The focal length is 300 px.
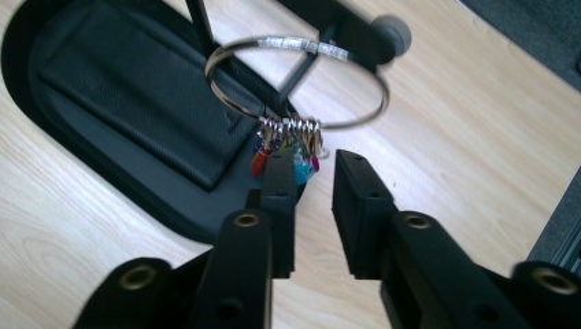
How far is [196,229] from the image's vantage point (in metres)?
0.278

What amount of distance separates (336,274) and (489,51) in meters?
0.294

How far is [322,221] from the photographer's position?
0.291 m

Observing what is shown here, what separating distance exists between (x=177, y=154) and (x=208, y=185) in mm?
43

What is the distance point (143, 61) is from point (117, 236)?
169 mm

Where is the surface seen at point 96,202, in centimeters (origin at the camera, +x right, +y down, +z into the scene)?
(-17.9, 3.5, 27.3)

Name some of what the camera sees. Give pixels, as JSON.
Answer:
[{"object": "metal key ring", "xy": [295, 44]}]

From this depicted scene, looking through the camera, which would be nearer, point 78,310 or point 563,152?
point 78,310

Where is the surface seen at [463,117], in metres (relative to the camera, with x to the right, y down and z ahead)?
(0.186, -0.050, 0.316)

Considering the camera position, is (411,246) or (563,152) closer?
(411,246)

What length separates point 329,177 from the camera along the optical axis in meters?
0.296

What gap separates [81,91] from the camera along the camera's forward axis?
0.281 meters

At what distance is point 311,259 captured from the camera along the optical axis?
286 millimetres

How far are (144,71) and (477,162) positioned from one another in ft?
1.154

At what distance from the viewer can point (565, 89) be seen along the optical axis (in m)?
0.330

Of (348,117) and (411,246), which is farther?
(348,117)

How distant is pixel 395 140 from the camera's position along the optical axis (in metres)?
0.307

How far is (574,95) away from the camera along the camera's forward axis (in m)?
0.331
